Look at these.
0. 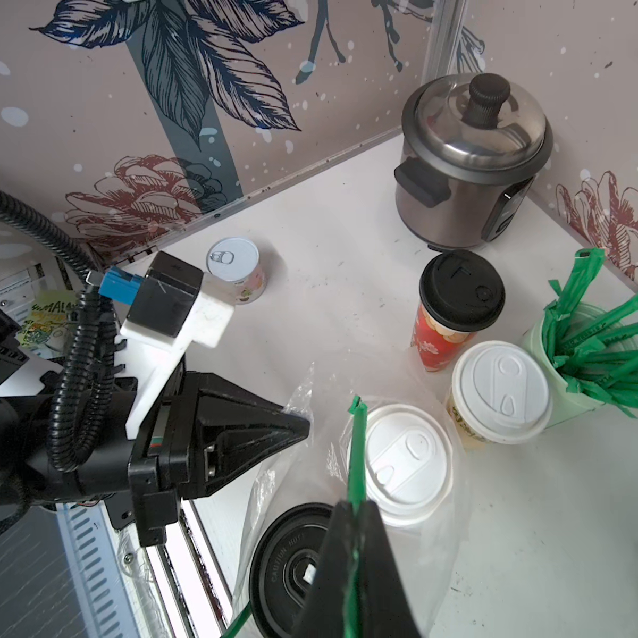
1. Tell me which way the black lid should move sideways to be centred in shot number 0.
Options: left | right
left
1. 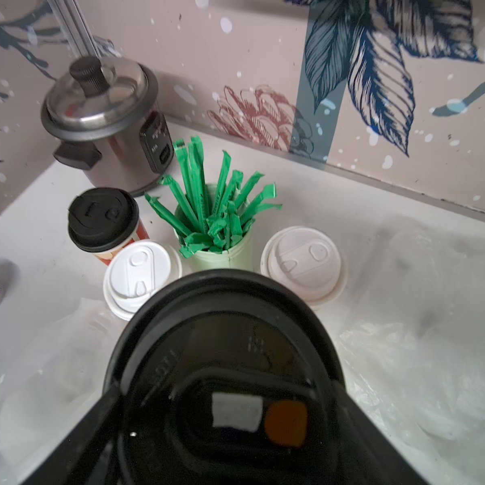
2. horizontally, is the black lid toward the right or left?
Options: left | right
left
